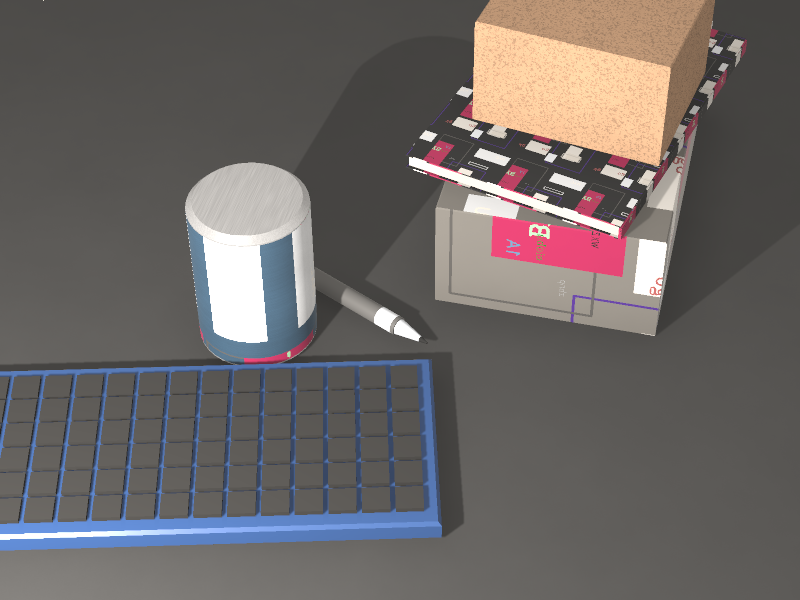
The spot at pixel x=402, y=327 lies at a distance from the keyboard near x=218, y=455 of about 15 centimetres.
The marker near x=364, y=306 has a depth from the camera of 112 centimetres.
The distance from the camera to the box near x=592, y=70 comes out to 106 centimetres.
